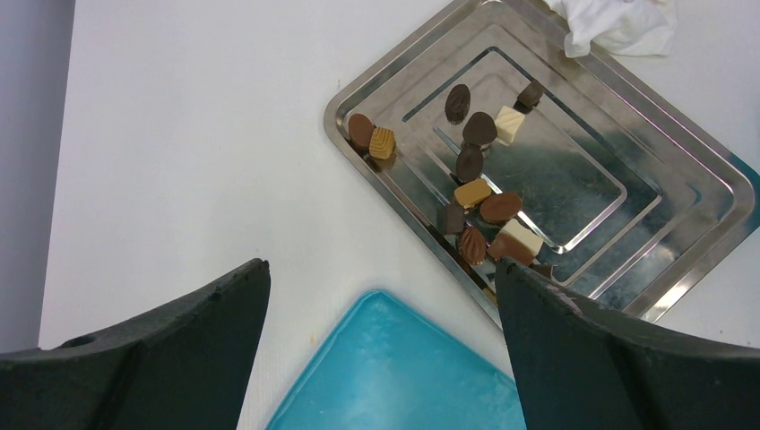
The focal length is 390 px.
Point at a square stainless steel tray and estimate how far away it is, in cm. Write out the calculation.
Position in the image: (637, 190)
Edges: (421, 27), (675, 301)
Size in pixels = √((675 - 421)² + (301 - 27)²) = 374 px
Physical size ≈ 35.2 cm
Depth = focal length × physical size / size in pixels = 390 × 35.2 / 374 = 36.7 cm
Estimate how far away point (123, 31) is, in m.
0.467
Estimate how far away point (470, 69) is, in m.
0.398
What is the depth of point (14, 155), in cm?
42.1
